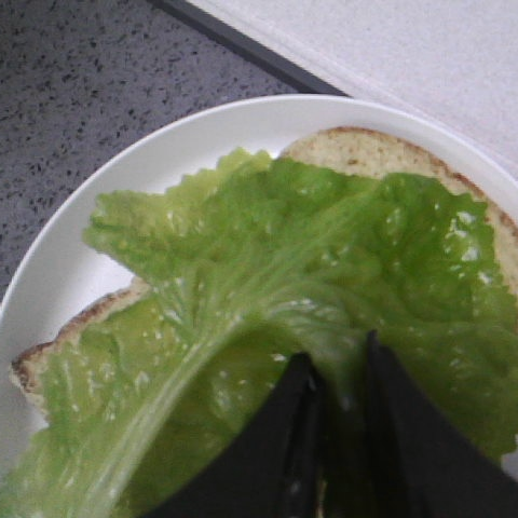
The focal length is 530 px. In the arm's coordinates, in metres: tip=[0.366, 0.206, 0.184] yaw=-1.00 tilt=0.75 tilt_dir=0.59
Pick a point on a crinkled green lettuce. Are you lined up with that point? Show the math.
Crinkled green lettuce: pixel (268, 258)
Spot straight below the gripper: (347, 392)
Gap right in the image: about -0.019 m
Gap up in the image: about 0.032 m
Image right, in the arm's axes = (cos(yaw), sin(yaw)) = (cos(-1.00), sin(-1.00)) = (0.540, -0.841)
Image up, in the arm's axes = (-sin(yaw), cos(yaw)) = (0.841, 0.540)
Move = gap right * image right + gap up * image up = -0.019 * (0.540, -0.841) + 0.032 * (0.841, 0.540) = (0.017, 0.033) m
Target = tip + move = (0.366, 0.206) + (0.017, 0.033) = (0.383, 0.239) m
Distance to move = sqrt(0.017^2 + 0.033^2) = 0.037 m
Lined up (within 0.02 m)? 0.037 >= 0.02, so no
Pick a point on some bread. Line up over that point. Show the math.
Bread: pixel (350, 150)
Spot straight below the gripper: (347, 392)
Gap right in the image: about 0.003 m
Gap up in the image: about 0.084 m
Image right, in the arm's axes = (cos(yaw), sin(yaw)) = (cos(-1.00), sin(-1.00)) = (0.540, -0.841)
Image up, in the arm's axes = (-sin(yaw), cos(yaw)) = (0.841, 0.540)
Move = gap right * image right + gap up * image up = 0.003 * (0.540, -0.841) + 0.084 * (0.841, 0.540) = (0.072, 0.043) m
Target = tip + move = (0.366, 0.206) + (0.072, 0.043) = (0.438, 0.249) m
Distance to move = sqrt(0.072^2 + 0.043^2) = 0.084 m
Lined up before the move (within 0.02 m)? 0.084 >= 0.02, so no
